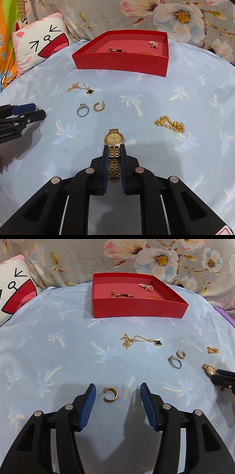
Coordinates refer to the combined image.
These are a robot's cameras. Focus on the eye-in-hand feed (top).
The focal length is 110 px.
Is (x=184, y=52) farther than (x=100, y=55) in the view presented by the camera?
Yes

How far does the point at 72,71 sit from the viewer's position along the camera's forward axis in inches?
11.15

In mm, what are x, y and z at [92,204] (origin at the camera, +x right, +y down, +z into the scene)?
(-25, 90, 89)

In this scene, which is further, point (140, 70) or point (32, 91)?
point (32, 91)

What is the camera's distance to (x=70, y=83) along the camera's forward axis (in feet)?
0.79

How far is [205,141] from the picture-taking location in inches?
4.62

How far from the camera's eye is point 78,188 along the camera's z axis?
58 millimetres

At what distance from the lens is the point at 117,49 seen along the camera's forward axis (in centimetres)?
31.6

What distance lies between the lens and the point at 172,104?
0.546 feet

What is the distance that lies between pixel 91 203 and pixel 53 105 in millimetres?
185

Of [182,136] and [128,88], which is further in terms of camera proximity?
[128,88]

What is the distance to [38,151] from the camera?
0.434ft

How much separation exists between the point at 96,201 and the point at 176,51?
1.370 feet

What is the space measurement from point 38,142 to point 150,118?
0.18 meters

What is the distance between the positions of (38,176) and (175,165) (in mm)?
174

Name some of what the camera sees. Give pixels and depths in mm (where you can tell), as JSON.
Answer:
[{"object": "gold chain bracelet", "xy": [170, 124]}, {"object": "gold watch", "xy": [114, 139], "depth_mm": 130}]

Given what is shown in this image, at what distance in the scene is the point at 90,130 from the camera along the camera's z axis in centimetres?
15.0

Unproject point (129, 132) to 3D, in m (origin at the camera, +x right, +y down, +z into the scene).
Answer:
(0.015, 0.020, 0.142)
